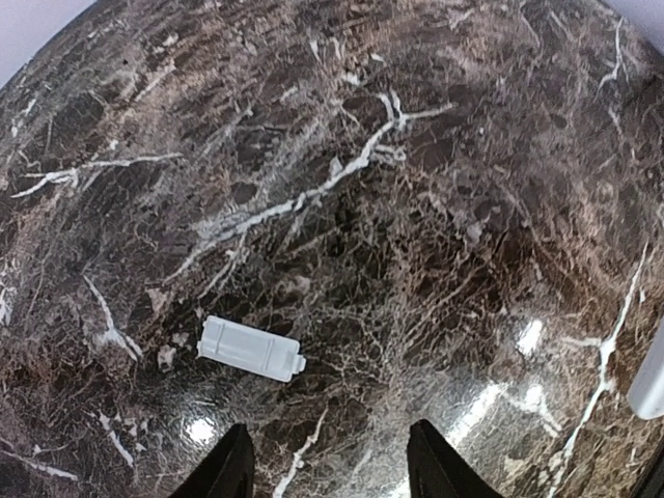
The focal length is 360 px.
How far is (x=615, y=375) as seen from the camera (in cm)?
18.2

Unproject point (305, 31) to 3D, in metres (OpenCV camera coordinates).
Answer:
(-0.014, -0.177, 0.251)

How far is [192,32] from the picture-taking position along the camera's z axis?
255 millimetres

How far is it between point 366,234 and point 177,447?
0.565ft

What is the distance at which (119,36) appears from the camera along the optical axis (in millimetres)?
260

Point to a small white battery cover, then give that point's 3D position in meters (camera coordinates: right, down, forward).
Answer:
(251, 349), at (-0.040, 0.055, 0.190)

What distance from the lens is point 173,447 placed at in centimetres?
17.8

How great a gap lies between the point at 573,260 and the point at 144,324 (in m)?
0.28

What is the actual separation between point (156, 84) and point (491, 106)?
26.0cm

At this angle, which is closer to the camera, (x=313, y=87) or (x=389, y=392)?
(x=389, y=392)

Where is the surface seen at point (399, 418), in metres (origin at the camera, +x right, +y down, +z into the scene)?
(0.043, 0.095, 0.183)

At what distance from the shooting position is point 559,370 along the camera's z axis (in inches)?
7.29

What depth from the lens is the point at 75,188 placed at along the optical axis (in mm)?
221

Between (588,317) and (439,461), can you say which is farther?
(588,317)

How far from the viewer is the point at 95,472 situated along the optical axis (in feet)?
0.56

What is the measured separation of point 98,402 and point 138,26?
1.060 ft

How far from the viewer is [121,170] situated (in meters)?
0.22

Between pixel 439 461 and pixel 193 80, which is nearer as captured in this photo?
pixel 439 461
